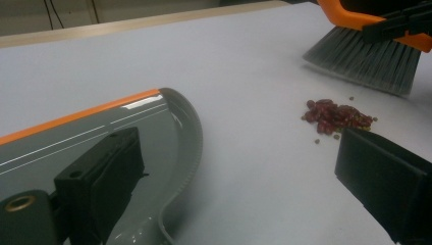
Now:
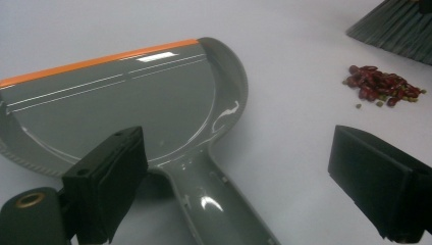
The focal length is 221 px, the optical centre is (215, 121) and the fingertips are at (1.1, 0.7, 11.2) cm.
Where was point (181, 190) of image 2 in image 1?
out of view
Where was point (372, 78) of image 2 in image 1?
[327, 111]
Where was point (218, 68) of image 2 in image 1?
[179, 118]
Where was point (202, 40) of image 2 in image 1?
[162, 90]
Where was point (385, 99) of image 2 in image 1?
[341, 131]
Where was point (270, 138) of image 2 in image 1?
[232, 186]
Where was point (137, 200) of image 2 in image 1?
out of view
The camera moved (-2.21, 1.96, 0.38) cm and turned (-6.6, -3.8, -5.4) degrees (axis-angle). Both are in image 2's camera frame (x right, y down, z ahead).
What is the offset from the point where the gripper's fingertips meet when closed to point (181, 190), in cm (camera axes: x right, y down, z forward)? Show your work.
Match in image 1: out of view, so can't triangulate
Depth ≈ 13.8 cm
Right of the camera = (x - centre x) · depth / focal length = (181 - 215) · 13.8 / 221 = -2.1 cm
Down from the camera = (y - centre y) · depth / focal length = (190 - 121) · 13.8 / 221 = 4.3 cm
Offset = (right, down, depth) - fingertips = (-2.1, 4.3, 13.8) - (1.1, 0.7, 11.2) = (-3.2, 3.6, 2.6) cm
Between the fingers? no
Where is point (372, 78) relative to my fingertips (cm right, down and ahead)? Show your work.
Match in image 1: (327, 111)
Lens distortion: small
Corrected for the turn = (327, 111) rotated by (6.6, 3.8, 5.4) degrees = (349, 96)
Parallax in x = 349 - 372 = -23 px
Pixels from centre = 349 - 215 = 134 px
Depth = (focal length · move right - pixels from centre · move ahead) / parallax = (221 · (-2.21) - 134 · 0.38) / (-23) = (-488.41 - 50.92) / (-23) = -539.33 / (-23) = 23.4 cm
Right of the camera ≈ 16.8 cm
Down from the camera ≈ -4.7 cm
Offset = (right, down, depth) - fingertips = (16.8, -4.7, 23.4) - (1.1, 0.7, 11.2) = (15.7, -5.4, 12.2) cm
Between the fingers? no
